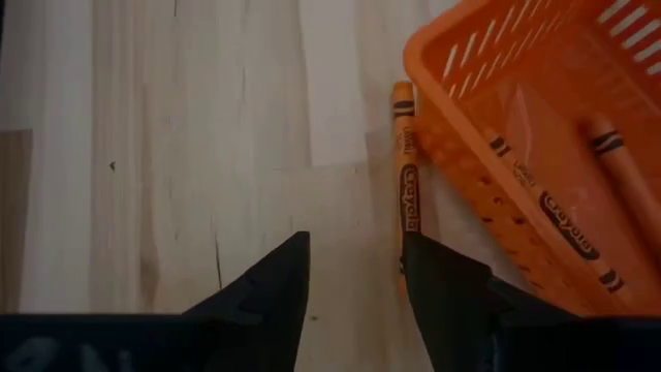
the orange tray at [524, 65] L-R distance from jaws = Right by 7 cm.
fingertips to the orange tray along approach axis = 5 cm.
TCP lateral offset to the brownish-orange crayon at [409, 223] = Right by 2 cm.
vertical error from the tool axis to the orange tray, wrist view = Up by 6 cm.
